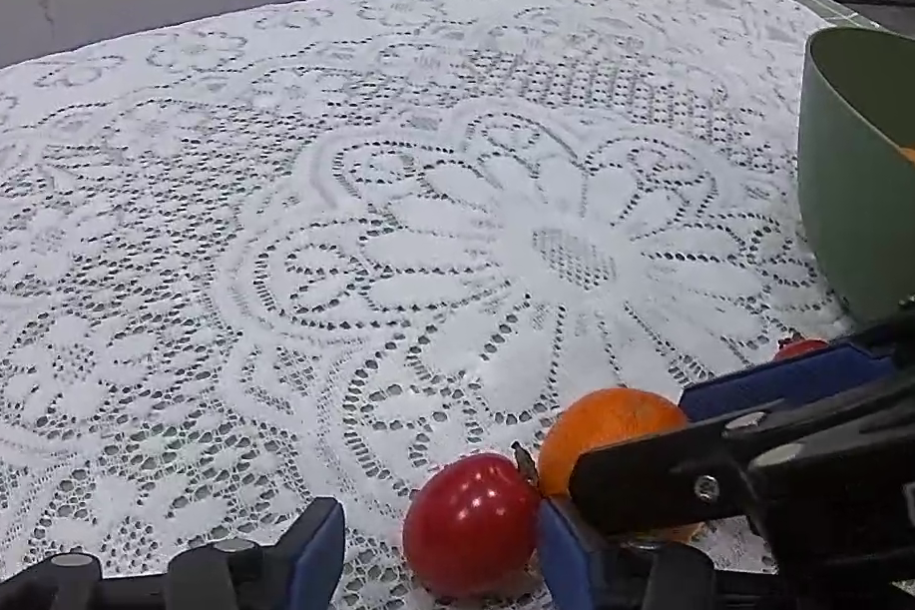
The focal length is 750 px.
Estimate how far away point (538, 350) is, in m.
0.240
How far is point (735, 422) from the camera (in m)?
0.118
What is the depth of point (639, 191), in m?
0.316
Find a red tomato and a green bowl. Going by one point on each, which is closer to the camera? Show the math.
Red tomato: at (472, 518), depth ≈ 16.1 cm
Green bowl: at (887, 230), depth ≈ 21.0 cm
Comparison: 16.1 < 21.0
Closer: red tomato
